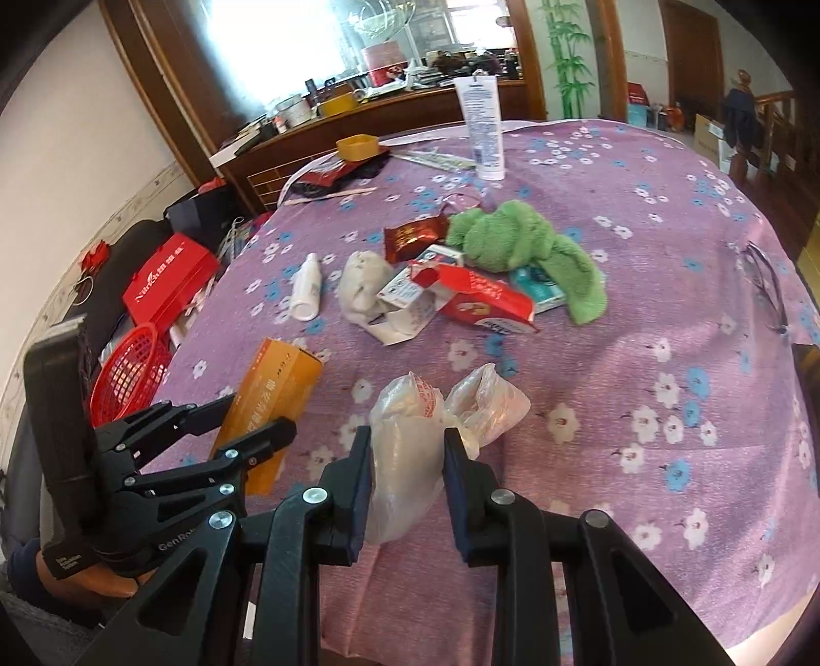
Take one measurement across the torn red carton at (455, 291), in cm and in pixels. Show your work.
Physical span ≈ 8.7 cm
Opposite edges: (410, 273), (532, 321)
Span in pixels = √((532 − 410)² + (321 − 273)²) = 131 px
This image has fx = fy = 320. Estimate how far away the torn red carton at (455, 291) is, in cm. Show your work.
Distance from the camera = focal length × physical span / span in pixels = 320 × 8.7 / 131 = 21.3 cm
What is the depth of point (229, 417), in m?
0.19
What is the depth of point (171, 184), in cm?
115.9
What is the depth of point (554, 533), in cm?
6.4
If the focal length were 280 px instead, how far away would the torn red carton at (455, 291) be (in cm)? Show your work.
Distance from the camera = focal length × physical span / span in pixels = 280 × 8.7 / 131 = 18.6 cm
